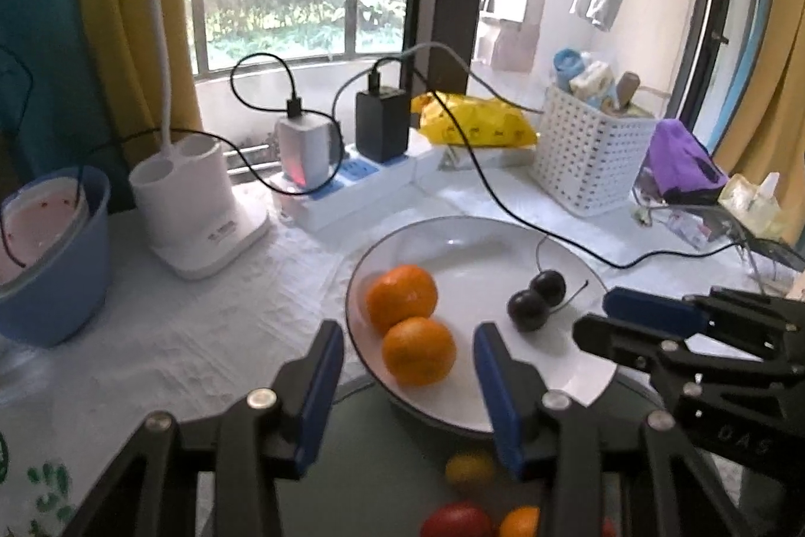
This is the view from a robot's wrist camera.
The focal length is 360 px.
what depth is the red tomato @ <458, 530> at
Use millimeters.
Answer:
116 mm.
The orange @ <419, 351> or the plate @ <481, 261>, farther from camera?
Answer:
The plate.
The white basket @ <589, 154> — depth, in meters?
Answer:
0.300 m.
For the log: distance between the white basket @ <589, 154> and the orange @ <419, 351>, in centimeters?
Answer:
25.0 cm.
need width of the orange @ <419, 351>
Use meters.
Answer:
0.038 m.
